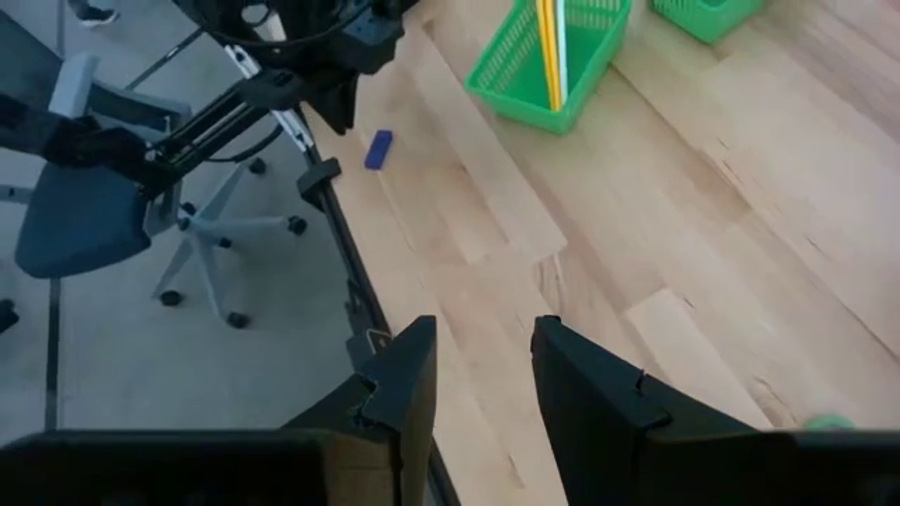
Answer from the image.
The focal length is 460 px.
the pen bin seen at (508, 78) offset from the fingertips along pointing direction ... 438 mm
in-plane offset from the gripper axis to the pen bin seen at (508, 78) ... right 56 mm, up 64 mm
